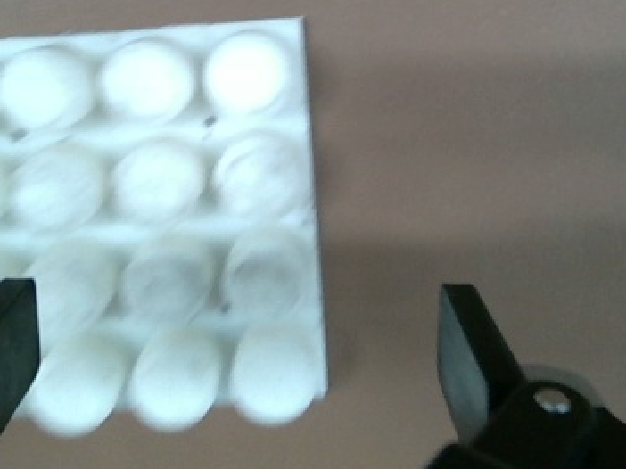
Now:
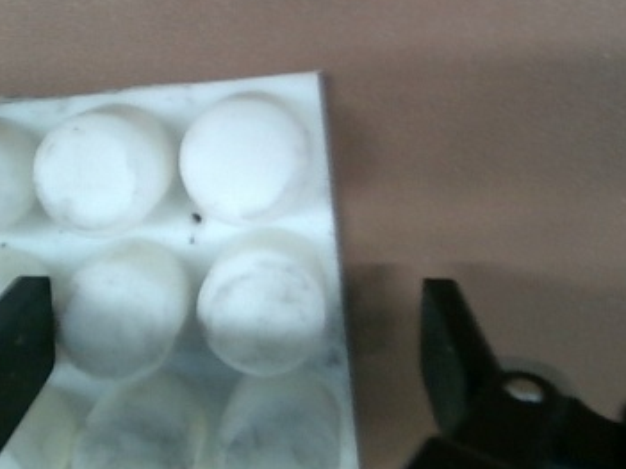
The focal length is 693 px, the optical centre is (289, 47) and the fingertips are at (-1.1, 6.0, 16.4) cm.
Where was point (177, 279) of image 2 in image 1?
[197, 161]
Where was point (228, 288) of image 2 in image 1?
[236, 162]
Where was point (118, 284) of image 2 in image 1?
[158, 161]
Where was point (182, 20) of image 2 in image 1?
out of view
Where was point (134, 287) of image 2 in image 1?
[169, 163]
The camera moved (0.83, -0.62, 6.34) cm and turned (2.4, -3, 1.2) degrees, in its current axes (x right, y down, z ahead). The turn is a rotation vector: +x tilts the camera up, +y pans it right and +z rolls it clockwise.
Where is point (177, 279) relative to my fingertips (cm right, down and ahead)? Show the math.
In image 1: (197, 161)
Lens distortion: small
Corrected for the turn = (197, 161) rotated by (-2.4, 3, -1.2) degrees = (236, 192)
Disparity in y = 192 − 279 = -87 px
Pixels from centre = 192 − 47 = 145 px
Depth = (focal length × move down − pixels from centre × move ahead) ÷ disparity = (693 × (-0.62) − 145 × 6.34) ÷ (-87) = (-429.66 − 919.3) ÷ (-87) = -1348.96 ÷ (-87) = 15.5 cm
Right of the camera = (x − centre x) × depth ÷ focal length = (177 − 289) × 15.5 ÷ 693 = -2.5 cm
Down from the camera = (y − centre y) × depth ÷ focal length = (279 − 47) × 15.5 ÷ 693 = 5.2 cm
From the fingertips = (right, down, depth) − fingertips = (-2.5, 5.2, 15.5) − (-1.1, 6.0, 16.4) = (-1.4, -0.8, -0.9) cm
Would closing now pinch that exact spot? yes
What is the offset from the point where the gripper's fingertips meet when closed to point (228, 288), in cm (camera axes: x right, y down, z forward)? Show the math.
In image 1: (236, 162)
Lens distortion: small
Corrected for the turn = (236, 162) rotated by (-2.4, 3, -1.2) degrees = (275, 192)
Disparity in y = 192 − 288 = -96 px
Pixels from centre = 192 − 47 = 145 px
Depth = (focal length × move down − pixels from centre × move ahead) ÷ disparity = (693 × (-0.62) − 145 × 6.34) ÷ (-96) = (-429.66 − 919.3) ÷ (-96) = -1348.96 ÷ (-96) = 14.1 cm
Right of the camera = (x − centre x) × depth ÷ focal length = (228 − 289) × 14.1 ÷ 693 = -1.2 cm
Down from the camera = (y − centre y) × depth ÷ focal length = (288 − 47) × 14.1 ÷ 693 = 4.9 cm
From the fingertips = (right, down, depth) − fingertips = (-1.2, 4.9, 14.1) − (-1.1, 6.0, 16.4) = (-0.1, -1.1, -2.3) cm
Would closing now pinch that exact spot? maybe
